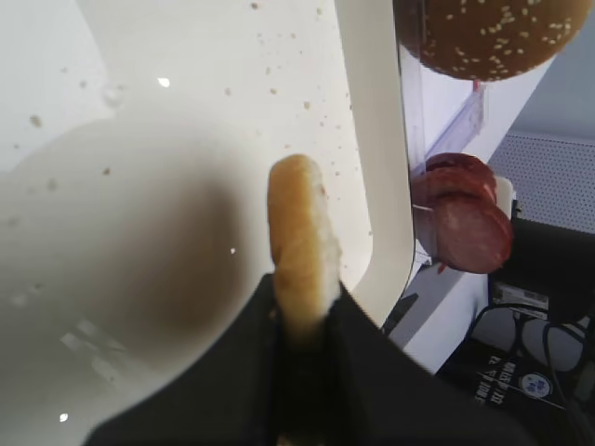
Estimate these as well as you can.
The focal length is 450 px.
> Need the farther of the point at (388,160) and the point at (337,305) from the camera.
The point at (388,160)
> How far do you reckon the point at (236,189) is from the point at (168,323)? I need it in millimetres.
About 54 millimeters
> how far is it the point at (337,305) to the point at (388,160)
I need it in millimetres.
About 158 millimeters
